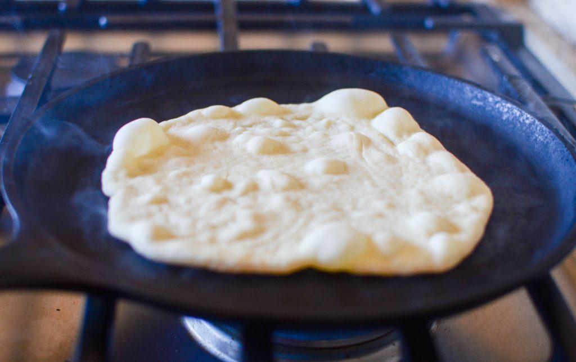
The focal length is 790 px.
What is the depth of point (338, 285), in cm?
32.7
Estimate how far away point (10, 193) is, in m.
0.337
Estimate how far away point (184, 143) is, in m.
0.401
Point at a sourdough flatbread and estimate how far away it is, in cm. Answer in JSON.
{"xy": [295, 190], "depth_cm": 36.6}
